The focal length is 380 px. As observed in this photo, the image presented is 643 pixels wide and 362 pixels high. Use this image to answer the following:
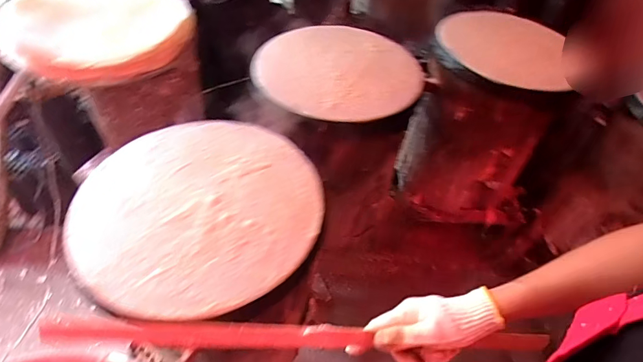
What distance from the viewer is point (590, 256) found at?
1.362 feet

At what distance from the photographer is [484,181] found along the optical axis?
114.3 cm

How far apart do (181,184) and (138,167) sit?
0.308ft

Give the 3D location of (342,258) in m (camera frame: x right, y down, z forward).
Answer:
(0.081, 0.299, 1.483)

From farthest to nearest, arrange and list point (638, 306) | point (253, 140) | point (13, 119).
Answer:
point (13, 119), point (253, 140), point (638, 306)

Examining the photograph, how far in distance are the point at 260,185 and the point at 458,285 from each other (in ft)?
4.076

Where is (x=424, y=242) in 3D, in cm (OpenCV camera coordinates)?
(39.3, 23.6, 146.0)

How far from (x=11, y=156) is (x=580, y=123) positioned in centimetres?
206.0

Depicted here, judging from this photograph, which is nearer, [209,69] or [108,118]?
[108,118]

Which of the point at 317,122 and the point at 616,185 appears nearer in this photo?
the point at 317,122

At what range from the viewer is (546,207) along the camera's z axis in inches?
47.78

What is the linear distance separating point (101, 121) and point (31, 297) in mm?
765

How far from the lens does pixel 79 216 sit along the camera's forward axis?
0.576m

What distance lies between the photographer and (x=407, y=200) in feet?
4.261

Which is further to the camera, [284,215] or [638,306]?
[284,215]

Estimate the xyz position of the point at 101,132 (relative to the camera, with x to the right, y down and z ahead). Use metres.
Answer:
(-0.594, -0.130, 1.035)

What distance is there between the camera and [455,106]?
1.033 meters

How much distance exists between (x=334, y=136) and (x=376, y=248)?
2.737ft

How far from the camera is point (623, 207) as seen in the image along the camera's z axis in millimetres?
1011

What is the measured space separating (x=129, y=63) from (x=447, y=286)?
1.380 m

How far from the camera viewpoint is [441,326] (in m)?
0.417

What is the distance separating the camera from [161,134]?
2.329 feet

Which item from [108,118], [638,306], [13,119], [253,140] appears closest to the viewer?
[638,306]
